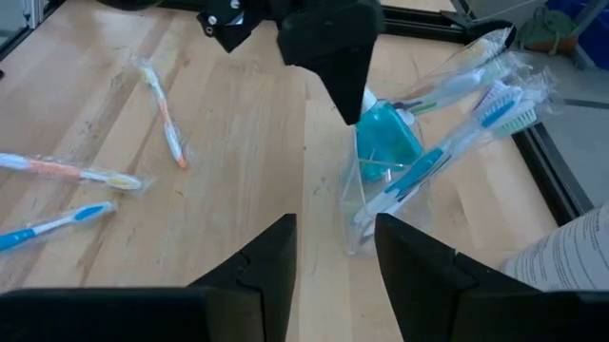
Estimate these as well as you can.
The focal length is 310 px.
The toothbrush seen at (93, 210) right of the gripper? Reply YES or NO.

NO.

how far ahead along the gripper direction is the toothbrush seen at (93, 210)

160 millimetres in the pointing direction.

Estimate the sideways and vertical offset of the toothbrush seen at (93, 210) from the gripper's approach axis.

Move 211 millimetres to the left and 78 millimetres down.

